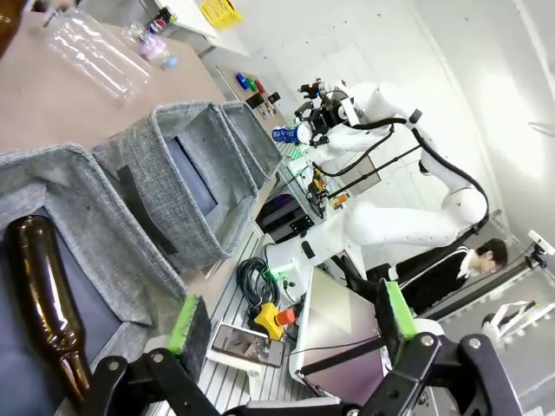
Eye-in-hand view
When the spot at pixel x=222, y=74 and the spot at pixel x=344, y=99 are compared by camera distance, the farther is the spot at pixel x=222, y=74.
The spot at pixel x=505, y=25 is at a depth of 143.7 centimetres.
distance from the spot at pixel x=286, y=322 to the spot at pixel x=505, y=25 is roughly 227.1 centimetres
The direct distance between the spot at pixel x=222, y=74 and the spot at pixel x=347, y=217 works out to 133.0 centimetres.
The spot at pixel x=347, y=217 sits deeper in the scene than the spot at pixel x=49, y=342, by 72.1 centimetres.
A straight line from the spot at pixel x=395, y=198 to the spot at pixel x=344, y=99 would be 295.1 centimetres long.
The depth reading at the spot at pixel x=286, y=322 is 76.1 centimetres.
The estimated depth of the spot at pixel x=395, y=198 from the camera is 355.6 centimetres.
